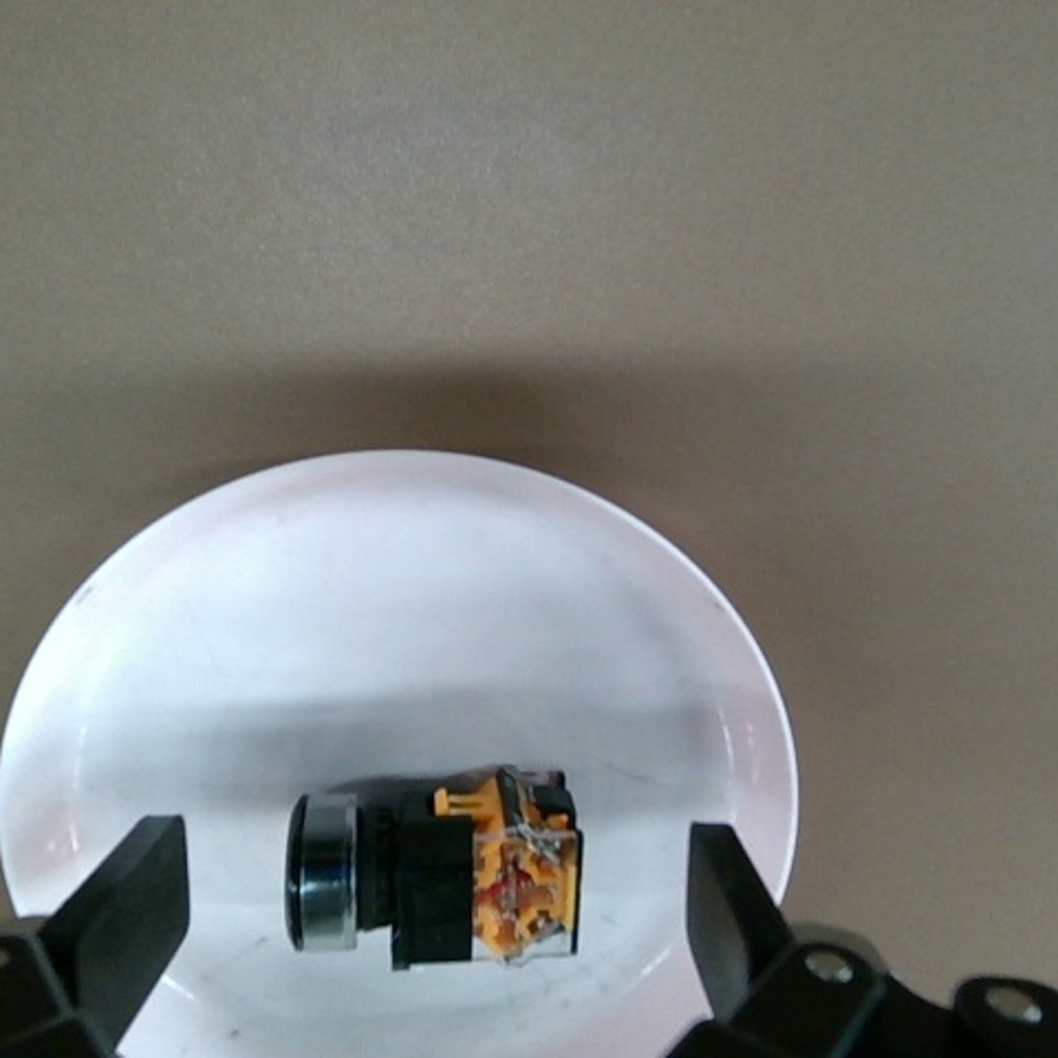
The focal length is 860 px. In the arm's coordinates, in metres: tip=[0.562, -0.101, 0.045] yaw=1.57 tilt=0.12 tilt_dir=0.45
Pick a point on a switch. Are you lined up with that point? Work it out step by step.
Switch: pixel (430, 871)
Where the gripper would land: (445, 731)
Offset right in the image ≈ -0.004 m
Offset up in the image ≈ -0.021 m
Image right, in the arm's axes = (cos(yaw), sin(yaw)) = (cos(1.57), sin(1.57)) = (0.001, 1.000)
Image up, in the arm's axes = (-sin(yaw), cos(yaw)) = (-1.000, 0.001)
Move = offset right × image right + offset up × image up = -0.004 × (0.001, 1.000) + (-0.021) × (-1.000, 0.001) = (0.021, -0.004) m
New position = tip + move = (0.562, -0.101) + (0.021, -0.004) = (0.583, -0.105) m
Distance to move = √(0.021² + (-0.004)²) = 0.021 m
Lined up (within 0.02 m)? 0.021 ≥ 0.02, so no
